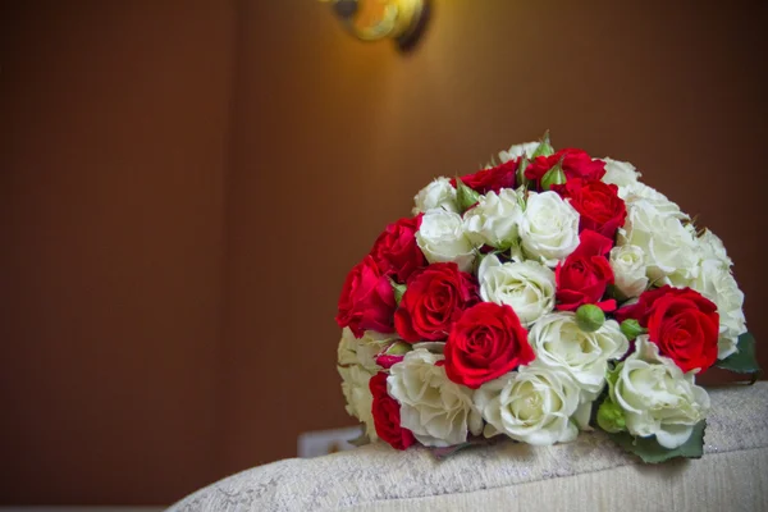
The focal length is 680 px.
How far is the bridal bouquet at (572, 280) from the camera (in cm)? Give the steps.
Endpoints: (336, 317), (745, 314)
Actual span ≈ 36.6 cm
Span in pixels = √((745 − 336)² + (317 − 314)²) = 409 px
Depth = focal length × actual span / span in pixels = 680 × 36.6 / 409 = 60.9 cm
